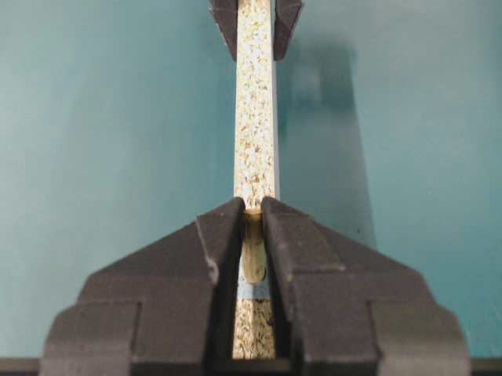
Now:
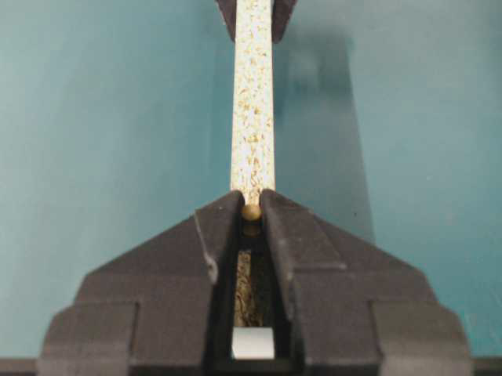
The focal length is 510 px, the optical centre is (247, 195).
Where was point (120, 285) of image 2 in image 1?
on the gripper
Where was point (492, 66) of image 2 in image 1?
[472, 185]
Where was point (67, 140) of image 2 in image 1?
[97, 262]
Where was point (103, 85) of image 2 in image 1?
[129, 212]
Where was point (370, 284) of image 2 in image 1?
on the gripper
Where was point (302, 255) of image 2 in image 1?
on the gripper
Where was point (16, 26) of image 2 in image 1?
[55, 162]
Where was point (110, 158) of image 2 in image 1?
hidden
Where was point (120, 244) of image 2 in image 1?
hidden
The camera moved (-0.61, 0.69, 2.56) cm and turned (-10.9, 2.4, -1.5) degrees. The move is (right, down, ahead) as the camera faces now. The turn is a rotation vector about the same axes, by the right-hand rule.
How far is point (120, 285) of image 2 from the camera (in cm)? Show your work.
Match in image 1: it moves with the camera, so can't triangulate
Estimated depth: about 7.8 cm
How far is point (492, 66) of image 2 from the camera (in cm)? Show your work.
Match in image 1: (472, 185)
Lens distortion: small
Corrected for the turn = (472, 185) rotated by (10.9, -2.4, 1.5) degrees = (453, 93)
Shift in x = 453 - 492 = -39 px
Pixels from centre = 453 - 247 = 206 px
Depth = (focal length * move right - pixels from centre * move ahead) / shift = (510 * (-0.61) - 206 * 2.56) / (-39) = (-311.1 - 527.36) / (-39) = -838.46 / (-39) = 21.5 cm
